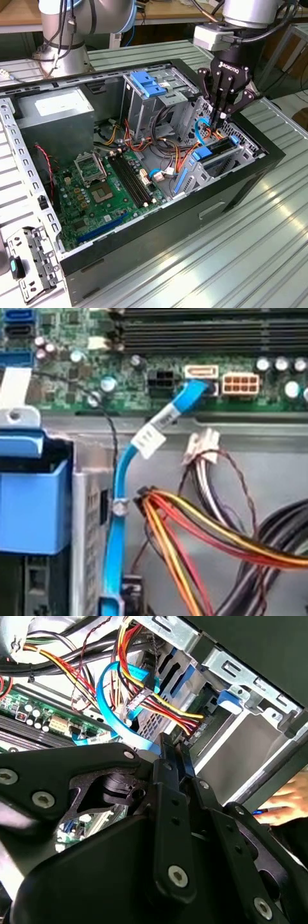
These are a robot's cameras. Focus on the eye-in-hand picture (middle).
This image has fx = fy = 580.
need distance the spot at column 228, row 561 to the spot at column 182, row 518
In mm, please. 79 mm
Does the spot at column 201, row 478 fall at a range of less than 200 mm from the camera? No
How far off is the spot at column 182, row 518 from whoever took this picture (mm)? 273 mm
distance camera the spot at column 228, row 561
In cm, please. 34.0 cm
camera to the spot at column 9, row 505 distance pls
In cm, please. 19.1 cm
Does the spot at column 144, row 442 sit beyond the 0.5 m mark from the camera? No
